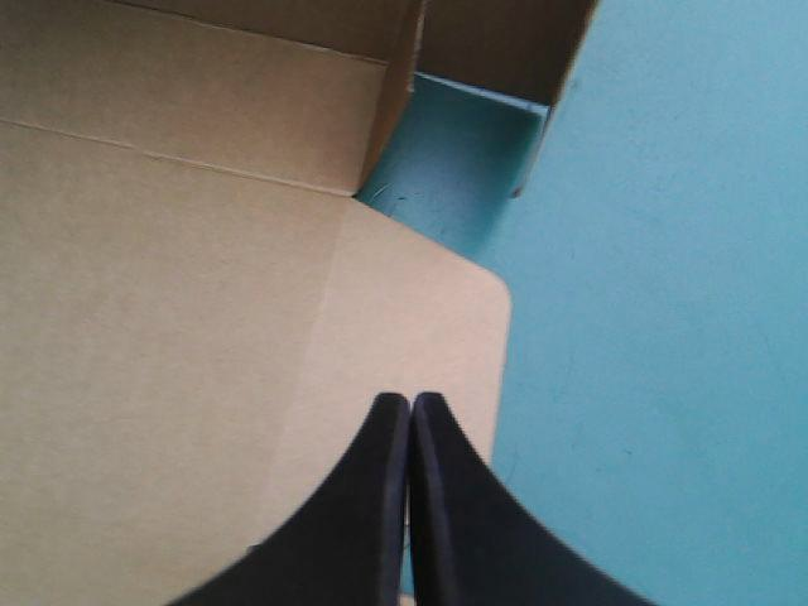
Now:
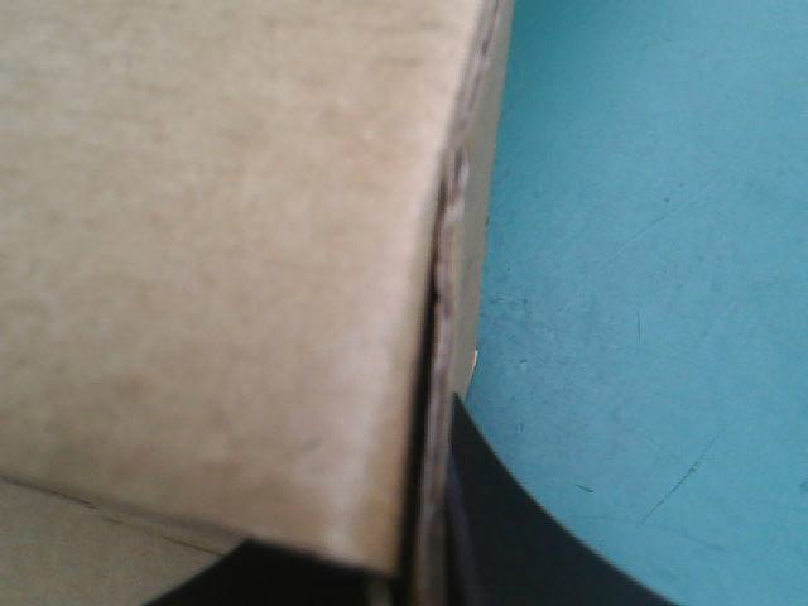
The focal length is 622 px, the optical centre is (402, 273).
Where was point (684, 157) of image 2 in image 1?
out of view
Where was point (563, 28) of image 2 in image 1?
out of view
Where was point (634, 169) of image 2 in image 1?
out of view
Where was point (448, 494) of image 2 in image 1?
on the gripper
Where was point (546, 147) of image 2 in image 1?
out of view
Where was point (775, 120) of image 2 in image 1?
out of view
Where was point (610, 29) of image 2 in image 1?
out of view
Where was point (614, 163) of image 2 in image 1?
out of view
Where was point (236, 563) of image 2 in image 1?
on the gripper
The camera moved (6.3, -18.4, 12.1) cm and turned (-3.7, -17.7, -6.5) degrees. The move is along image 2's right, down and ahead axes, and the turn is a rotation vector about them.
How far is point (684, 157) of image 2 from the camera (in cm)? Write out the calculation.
Match in image 1: out of view, so can't triangulate
Estimated depth ≈ 26.2 cm
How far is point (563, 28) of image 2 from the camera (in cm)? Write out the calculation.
Match in image 1: out of view, so can't triangulate
Estimated depth ≈ 29.1 cm
